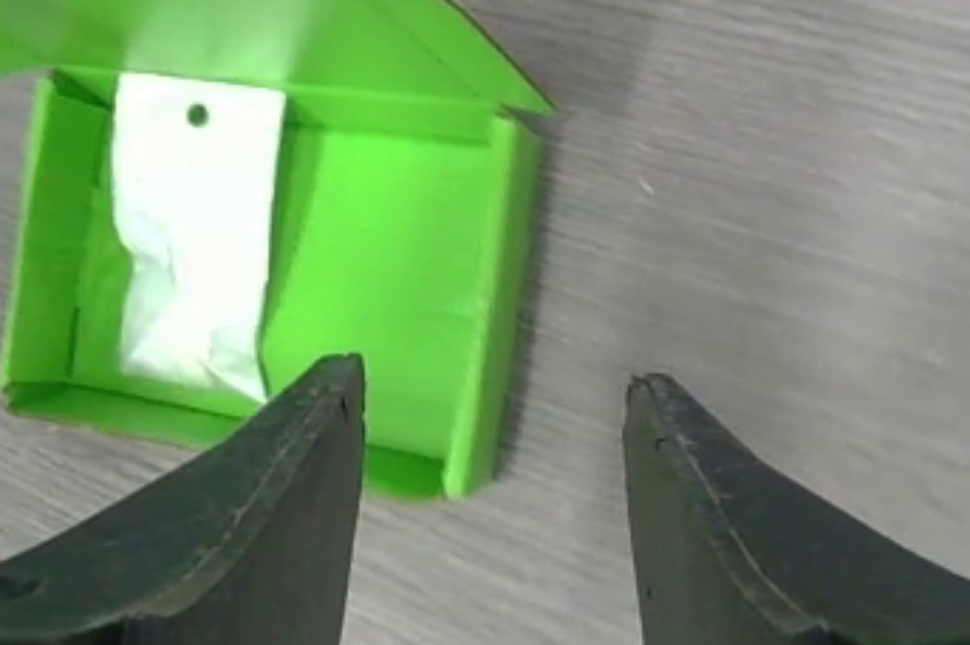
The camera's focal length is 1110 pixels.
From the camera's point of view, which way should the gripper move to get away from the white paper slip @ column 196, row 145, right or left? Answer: right
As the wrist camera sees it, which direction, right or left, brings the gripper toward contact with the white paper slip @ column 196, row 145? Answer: left
